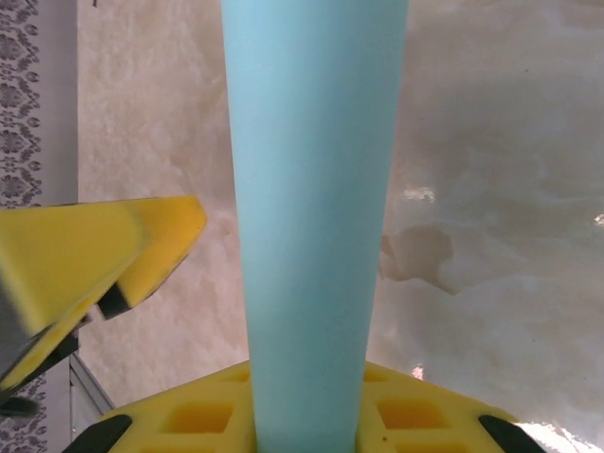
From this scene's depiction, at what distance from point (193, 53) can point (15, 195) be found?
1.209ft

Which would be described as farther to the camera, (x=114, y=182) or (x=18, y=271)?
(x=114, y=182)

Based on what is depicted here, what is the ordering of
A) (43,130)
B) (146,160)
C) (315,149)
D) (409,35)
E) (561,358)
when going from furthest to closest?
(43,130)
(146,160)
(409,35)
(561,358)
(315,149)

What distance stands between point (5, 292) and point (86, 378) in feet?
1.735

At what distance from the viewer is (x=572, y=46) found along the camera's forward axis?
125mm

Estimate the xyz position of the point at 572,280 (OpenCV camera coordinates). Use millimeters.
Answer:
(91, 18, 127)

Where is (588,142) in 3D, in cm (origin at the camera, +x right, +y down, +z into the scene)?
(9.3, -2.7, 12.3)

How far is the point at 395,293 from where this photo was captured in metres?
0.176

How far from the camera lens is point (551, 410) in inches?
5.22

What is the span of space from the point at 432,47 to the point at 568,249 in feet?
0.311

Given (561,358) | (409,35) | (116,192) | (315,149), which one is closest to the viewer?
(315,149)

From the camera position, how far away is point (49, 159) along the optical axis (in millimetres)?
511

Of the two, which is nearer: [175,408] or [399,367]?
[175,408]

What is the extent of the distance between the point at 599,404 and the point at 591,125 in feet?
0.299

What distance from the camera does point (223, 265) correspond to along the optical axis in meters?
0.273

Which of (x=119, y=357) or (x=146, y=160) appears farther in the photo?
(x=119, y=357)

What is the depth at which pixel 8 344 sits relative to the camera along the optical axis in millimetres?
87

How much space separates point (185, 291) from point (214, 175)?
10.3 cm

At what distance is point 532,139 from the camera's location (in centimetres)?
13.4

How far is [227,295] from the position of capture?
10.71 inches

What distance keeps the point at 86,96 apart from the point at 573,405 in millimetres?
537

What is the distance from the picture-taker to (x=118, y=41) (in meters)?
0.389

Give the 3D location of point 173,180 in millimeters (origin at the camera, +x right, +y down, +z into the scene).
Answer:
(-107, -38, 320)
